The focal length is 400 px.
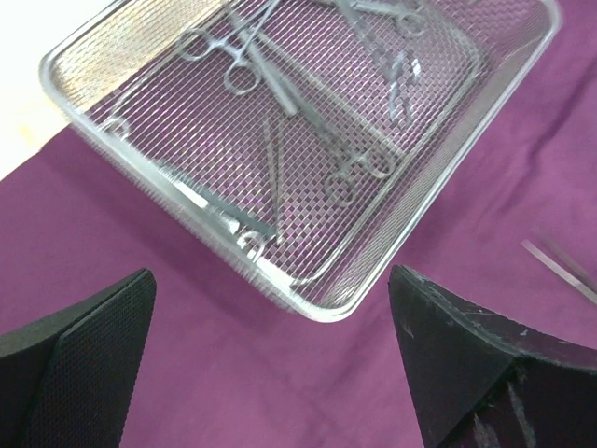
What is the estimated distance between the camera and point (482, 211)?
0.366 m

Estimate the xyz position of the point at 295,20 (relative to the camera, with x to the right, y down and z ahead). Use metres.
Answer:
(-0.004, -0.187, 0.370)

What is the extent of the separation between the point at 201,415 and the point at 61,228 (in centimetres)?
16.5

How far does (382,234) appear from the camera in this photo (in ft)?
0.993

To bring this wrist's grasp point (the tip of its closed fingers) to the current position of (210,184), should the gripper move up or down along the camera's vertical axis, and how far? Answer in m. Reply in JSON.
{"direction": "up", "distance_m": 0.050}

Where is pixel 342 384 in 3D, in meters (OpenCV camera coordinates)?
(0.032, 0.118, 0.299)

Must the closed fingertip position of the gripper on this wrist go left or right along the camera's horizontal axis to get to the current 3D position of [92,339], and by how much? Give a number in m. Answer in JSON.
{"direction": "left", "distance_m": 0.039}

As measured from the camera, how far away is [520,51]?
1.239 ft

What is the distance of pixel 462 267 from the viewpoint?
34.7cm

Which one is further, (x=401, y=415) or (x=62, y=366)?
(x=401, y=415)

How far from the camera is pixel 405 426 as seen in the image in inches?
11.92

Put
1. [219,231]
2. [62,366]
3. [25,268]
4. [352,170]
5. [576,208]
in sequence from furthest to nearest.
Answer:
1. [576,208]
2. [352,170]
3. [25,268]
4. [219,231]
5. [62,366]

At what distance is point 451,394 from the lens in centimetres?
9.9

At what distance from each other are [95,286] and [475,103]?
358 mm

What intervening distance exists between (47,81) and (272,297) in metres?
0.206

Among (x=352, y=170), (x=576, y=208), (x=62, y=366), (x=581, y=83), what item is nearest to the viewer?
(x=62, y=366)

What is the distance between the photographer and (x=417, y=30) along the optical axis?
39.7cm

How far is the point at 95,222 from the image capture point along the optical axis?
11.20 inches

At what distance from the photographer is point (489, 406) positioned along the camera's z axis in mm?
83

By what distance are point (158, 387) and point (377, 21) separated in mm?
371

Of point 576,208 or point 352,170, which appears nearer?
point 352,170

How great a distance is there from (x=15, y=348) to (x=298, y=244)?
249 millimetres

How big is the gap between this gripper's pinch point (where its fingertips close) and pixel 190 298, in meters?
0.159

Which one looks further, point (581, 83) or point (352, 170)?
point (581, 83)

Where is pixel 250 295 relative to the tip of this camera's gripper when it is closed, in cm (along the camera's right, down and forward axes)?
(-2.6, 3.4, 15.0)

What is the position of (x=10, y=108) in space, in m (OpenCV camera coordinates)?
(-0.220, -0.088, 0.291)

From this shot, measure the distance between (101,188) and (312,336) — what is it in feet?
0.632
